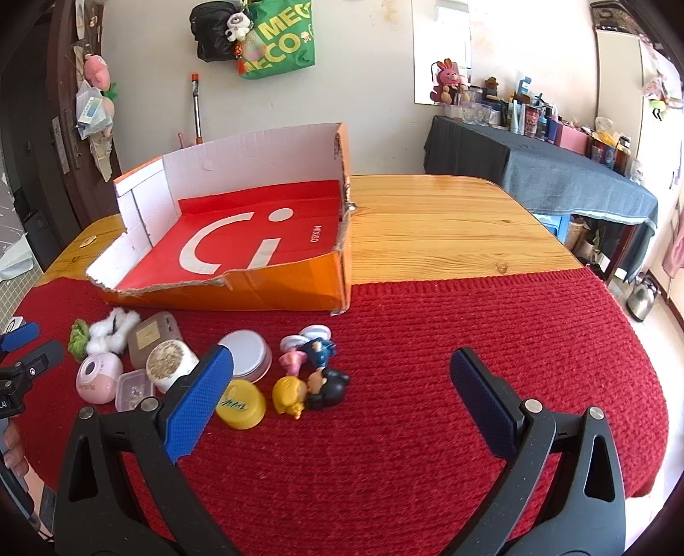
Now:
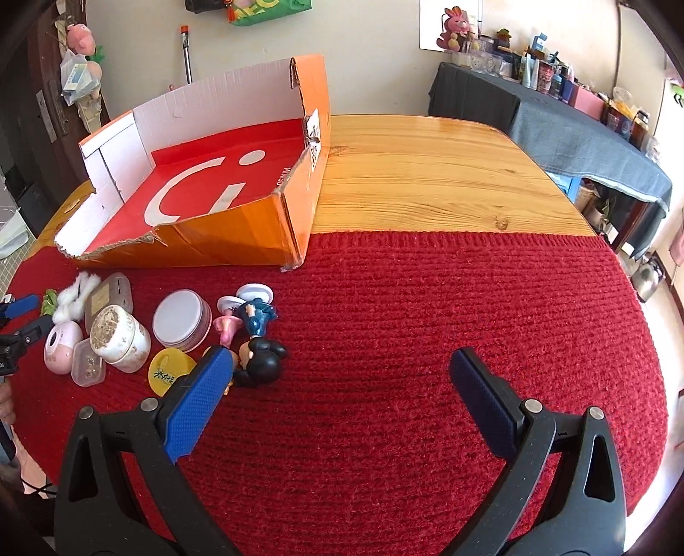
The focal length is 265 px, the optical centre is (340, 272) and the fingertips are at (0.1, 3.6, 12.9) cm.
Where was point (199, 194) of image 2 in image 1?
[236, 245]
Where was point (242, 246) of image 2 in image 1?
[302, 294]
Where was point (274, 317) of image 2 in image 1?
[334, 352]
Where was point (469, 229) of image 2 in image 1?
[476, 275]
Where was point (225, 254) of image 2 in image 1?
[282, 300]
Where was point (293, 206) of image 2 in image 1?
[345, 261]
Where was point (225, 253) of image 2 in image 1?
[283, 299]
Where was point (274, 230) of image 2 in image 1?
[331, 281]
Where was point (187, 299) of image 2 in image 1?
[249, 338]
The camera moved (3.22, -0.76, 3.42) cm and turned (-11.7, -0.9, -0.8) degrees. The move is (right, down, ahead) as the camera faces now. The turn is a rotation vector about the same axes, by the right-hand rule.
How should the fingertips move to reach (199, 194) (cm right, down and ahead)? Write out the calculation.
In image 1: (236, 245)
Lens distortion: too large to triangulate
Estimated depth ≈ 23.4 cm
Right of the camera ≈ -14.3 cm
Down from the camera ≈ -8.0 cm
Offset = (right, down, depth) − fingertips = (-14.3, -8.0, 23.4) − (0.1, 3.6, 12.9) = (-14.4, -11.6, 10.5) cm
Between the fingers? no
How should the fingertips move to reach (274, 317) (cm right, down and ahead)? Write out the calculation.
In image 1: (334, 352)
Lens distortion: small
Corrected for the turn = (334, 352) rotated by (11.7, 0.9, 0.8) degrees = (338, 296)
Shift in x = 338 − 274 = 64 px
Pixels from centre = 338 − 340 = -2 px
Depth = (focal length × move right − pixels from centre × move ahead) ÷ shift = (265 × 3.22 − (-2) × 3.42) ÷ 64 = (853.3 − (-6.84)) ÷ 64 = 860.14 ÷ 64 = 13.4 cm
Right of the camera = (x − centre x) × depth ÷ focal length = (274 − 340) × 13.4 ÷ 265 = -3.3 cm
Down from the camera = (y − centre y) × depth ÷ focal length = (317 − 272) × 13.4 ÷ 265 = 2.3 cm
Offset = (right, down, depth) − fingertips = (-3.3, 2.3, 13.4) − (0.1, 3.6, 12.9) = (-3.4, -1.3, 0.5) cm
Between the fingers? maybe
